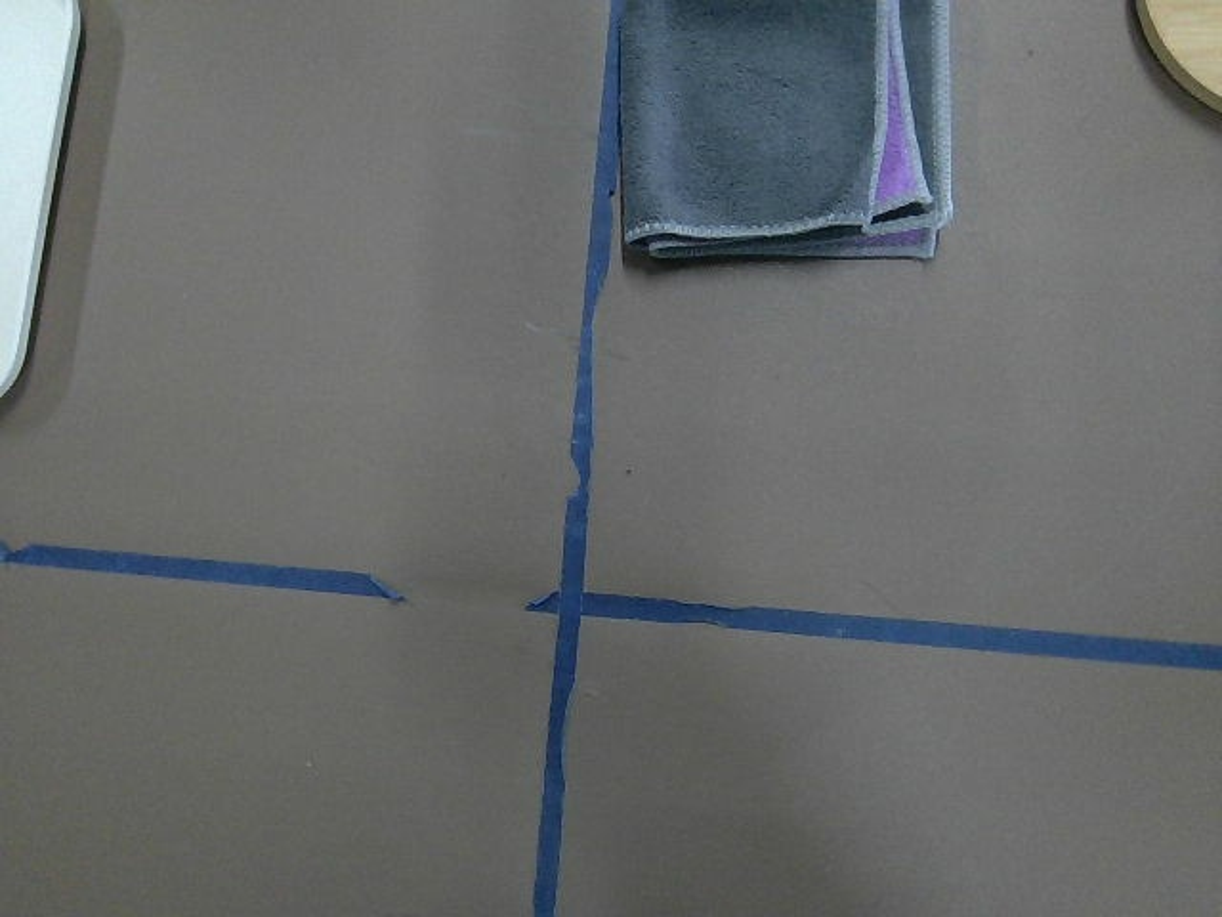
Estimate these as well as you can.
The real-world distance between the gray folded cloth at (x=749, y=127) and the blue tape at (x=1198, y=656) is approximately 278mm.
